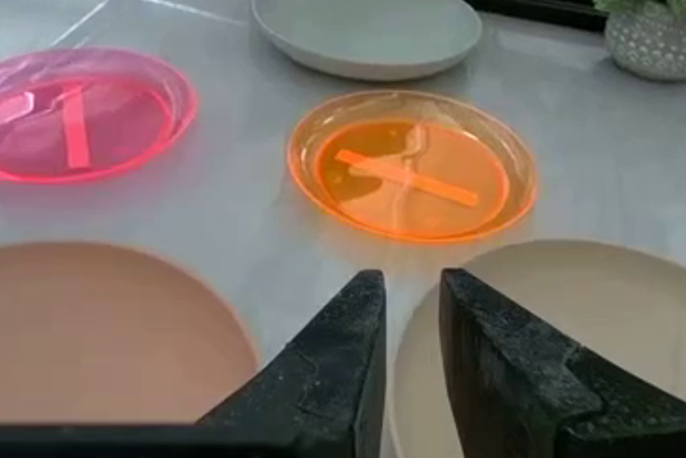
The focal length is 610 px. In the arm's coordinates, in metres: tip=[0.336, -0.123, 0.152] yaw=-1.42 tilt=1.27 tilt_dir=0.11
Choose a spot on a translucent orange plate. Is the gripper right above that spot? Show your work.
Translucent orange plate: pixel (409, 163)
Where the gripper would land: below the image
Offset right in the image ≈ 0.043 m
Offset up in the image ≈ 0.256 m
Image right, in the arm's axes = (cos(yaw), sin(yaw)) = (cos(-1.42), sin(-1.42)) = (0.150, -0.989)
Image up, in the arm's axes = (-sin(yaw), cos(yaw)) = (0.989, 0.150)
Move = offset right × image right + offset up × image up = 0.043 × (0.150, -0.989) + 0.256 × (0.989, 0.150) = (0.260, -0.004) m
Target = tip + move = (0.336, -0.123) + (0.260, -0.004) = (0.596, -0.127) m
Length of the move = √(0.260² + (-0.004)²) = 0.260 m
Lined up (within 0.02 m)? 0.260 ≥ 0.02, so no
